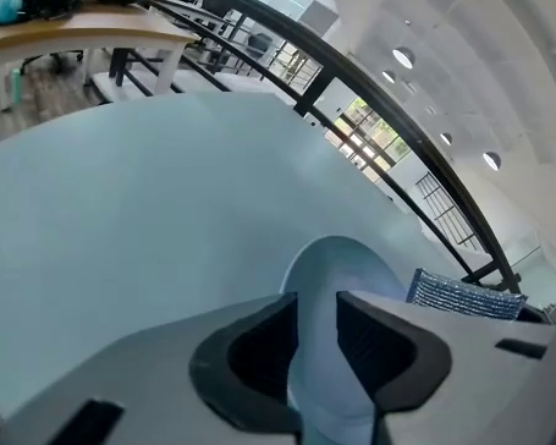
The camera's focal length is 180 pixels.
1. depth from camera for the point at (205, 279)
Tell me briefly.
Roughly 17.0 cm from the viewpoint.
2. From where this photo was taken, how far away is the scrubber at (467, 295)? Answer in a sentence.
Its depth is about 12.2 cm.
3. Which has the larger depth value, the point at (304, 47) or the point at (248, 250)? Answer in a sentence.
The point at (304, 47) is the farther one.
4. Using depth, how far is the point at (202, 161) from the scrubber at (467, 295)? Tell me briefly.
Approximately 35.5 cm.
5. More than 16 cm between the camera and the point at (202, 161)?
Yes
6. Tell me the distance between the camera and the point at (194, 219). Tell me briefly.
Estimated at 19.8 cm.
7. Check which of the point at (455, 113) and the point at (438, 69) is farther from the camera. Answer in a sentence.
It's the point at (455, 113).
